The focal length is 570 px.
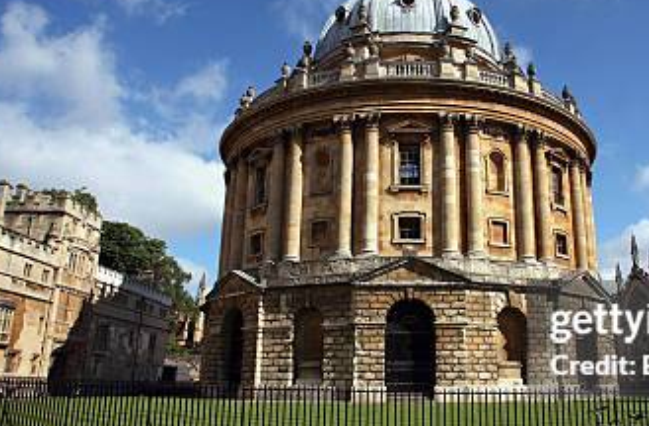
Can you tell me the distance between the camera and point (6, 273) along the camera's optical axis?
40.6 m

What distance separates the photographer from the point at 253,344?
2714 centimetres

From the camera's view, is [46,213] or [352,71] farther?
[46,213]

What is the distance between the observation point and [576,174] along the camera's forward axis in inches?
1209

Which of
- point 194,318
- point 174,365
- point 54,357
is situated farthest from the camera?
point 194,318

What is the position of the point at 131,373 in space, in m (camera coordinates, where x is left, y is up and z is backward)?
(16.71, -14.28, -54.76)

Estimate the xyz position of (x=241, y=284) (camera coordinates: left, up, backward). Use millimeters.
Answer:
(3812, -3466, -28833)

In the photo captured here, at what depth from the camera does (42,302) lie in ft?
144

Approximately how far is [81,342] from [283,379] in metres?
27.8

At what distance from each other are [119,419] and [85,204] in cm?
4337

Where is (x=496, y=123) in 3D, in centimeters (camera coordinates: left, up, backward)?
(-881, 461, -2826)

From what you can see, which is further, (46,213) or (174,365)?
(174,365)

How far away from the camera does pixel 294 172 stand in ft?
96.8

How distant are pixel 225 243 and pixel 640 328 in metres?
27.7

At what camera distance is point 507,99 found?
28.2 metres

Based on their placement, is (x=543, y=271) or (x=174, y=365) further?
(x=174, y=365)

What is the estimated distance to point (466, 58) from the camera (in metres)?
32.8

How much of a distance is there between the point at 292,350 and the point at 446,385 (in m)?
7.13

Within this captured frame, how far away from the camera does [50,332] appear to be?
44.4 m

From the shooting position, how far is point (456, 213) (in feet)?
87.3

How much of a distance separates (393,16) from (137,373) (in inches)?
1545

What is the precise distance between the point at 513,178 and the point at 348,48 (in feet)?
43.2

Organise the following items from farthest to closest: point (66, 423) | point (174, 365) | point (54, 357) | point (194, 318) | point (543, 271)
point (194, 318) → point (174, 365) → point (54, 357) → point (543, 271) → point (66, 423)
